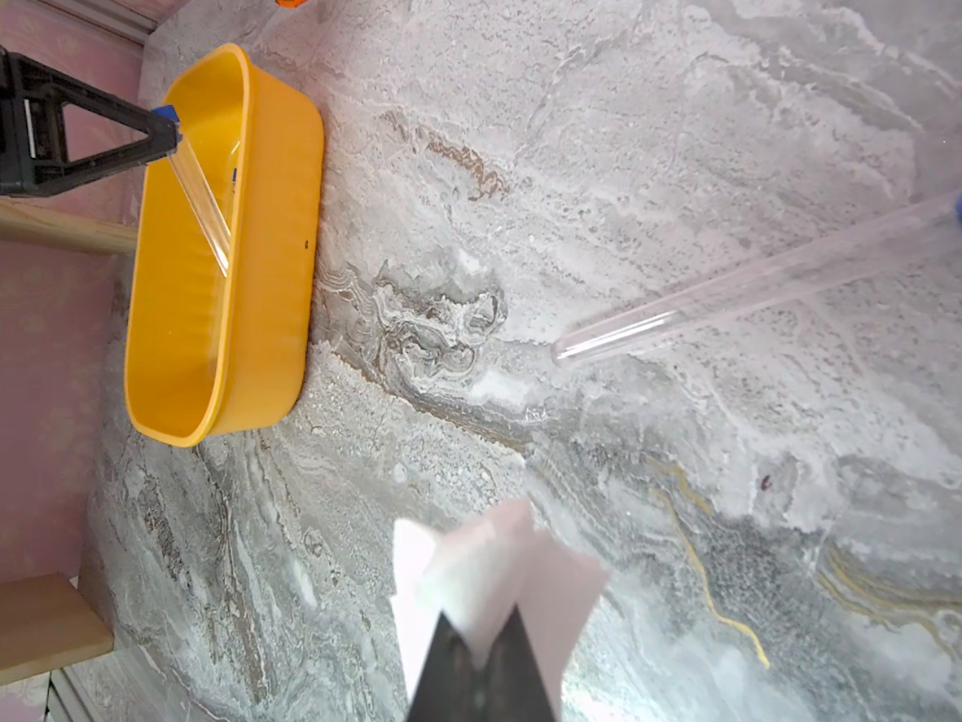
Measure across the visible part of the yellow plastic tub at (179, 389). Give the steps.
Physical size ≈ 22.0 cm
Edges: (208, 434), (242, 50)
Apparent size = √((242 - 208)² + (434 - 50)²) = 386 px
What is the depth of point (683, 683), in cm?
19.9
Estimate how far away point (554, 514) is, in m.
0.24
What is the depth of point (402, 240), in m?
0.32
